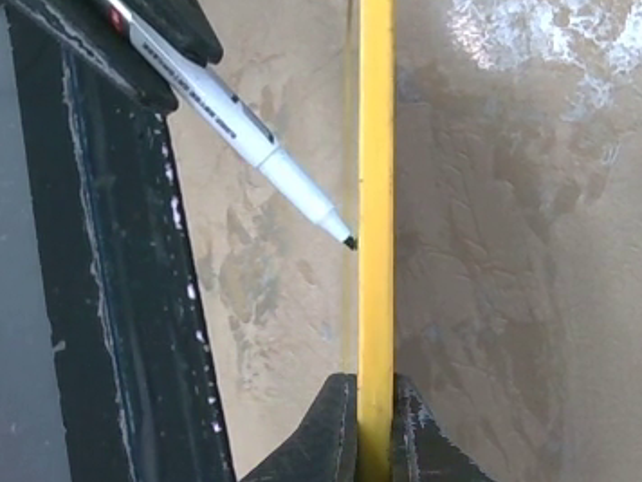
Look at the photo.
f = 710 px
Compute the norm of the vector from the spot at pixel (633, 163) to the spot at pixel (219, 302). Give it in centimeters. Around 21 cm.
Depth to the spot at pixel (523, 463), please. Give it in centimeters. 27 cm.
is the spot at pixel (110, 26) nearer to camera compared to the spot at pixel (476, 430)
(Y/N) Y
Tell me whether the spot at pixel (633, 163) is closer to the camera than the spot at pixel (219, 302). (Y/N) Y
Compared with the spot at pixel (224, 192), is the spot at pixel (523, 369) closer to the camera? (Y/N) Y
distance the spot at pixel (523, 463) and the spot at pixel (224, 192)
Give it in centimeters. That's roughly 20 cm.
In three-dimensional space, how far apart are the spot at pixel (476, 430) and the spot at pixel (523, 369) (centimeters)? Roughly 3 cm in a straight line.
